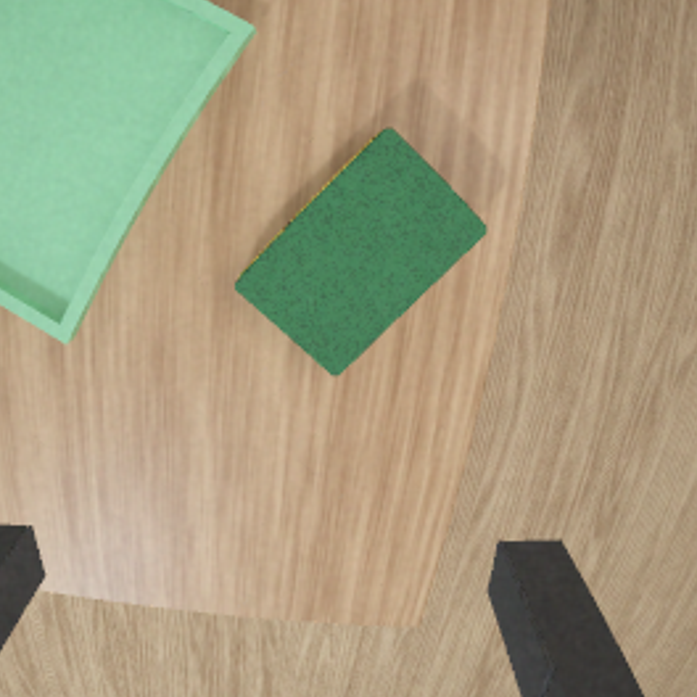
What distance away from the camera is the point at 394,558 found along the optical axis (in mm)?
351

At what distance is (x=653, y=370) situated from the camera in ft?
3.46

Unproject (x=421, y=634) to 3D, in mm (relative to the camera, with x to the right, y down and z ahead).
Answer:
(170, 638, 1207)

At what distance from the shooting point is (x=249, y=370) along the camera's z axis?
12.14 inches

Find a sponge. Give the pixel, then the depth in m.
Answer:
[360,252], 0.268 m

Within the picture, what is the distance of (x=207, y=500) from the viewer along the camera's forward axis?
329 mm

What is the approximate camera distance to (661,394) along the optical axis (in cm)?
107.0

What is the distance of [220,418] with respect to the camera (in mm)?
315

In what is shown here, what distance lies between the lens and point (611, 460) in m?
1.11

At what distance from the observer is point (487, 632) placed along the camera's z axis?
1.22 m
